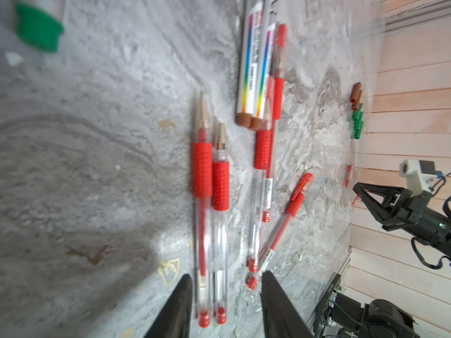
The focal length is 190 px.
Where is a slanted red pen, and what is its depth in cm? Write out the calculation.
Location: (221, 183)
Endpoints: (220, 122), (220, 324)
Size in pixels = 324 - 122 = 202 px
True size ≈ 13.3 cm
Depth = focal length · true size / size in pixels = 190 · 13.3 / 202 = 12.5 cm
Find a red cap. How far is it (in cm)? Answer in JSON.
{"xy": [221, 312], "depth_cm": 13.8}
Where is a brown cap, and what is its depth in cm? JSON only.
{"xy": [242, 117], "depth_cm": 12.5}
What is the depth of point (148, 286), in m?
0.097
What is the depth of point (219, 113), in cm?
11.7
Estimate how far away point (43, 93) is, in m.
0.060
